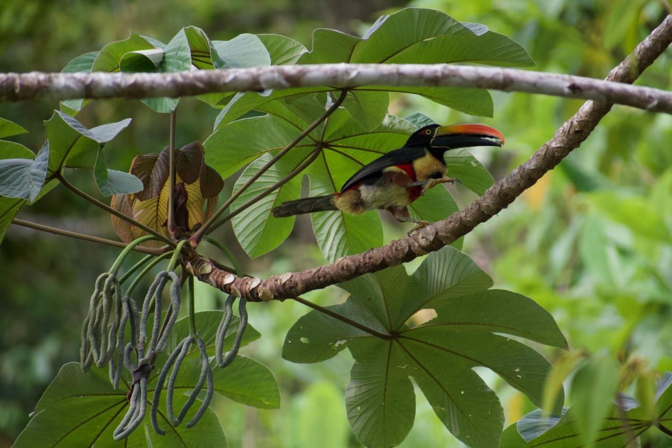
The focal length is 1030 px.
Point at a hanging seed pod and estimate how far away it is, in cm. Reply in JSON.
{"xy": [100, 322], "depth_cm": 163.0}
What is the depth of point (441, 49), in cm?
159.7
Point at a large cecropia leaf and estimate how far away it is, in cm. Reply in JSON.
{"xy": [402, 48], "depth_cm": 159.8}
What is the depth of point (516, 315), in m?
1.692
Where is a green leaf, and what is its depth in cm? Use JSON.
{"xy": [430, 347], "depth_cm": 178.4}
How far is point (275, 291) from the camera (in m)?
1.644
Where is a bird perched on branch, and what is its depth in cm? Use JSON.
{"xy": [399, 175], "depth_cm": 189.1}
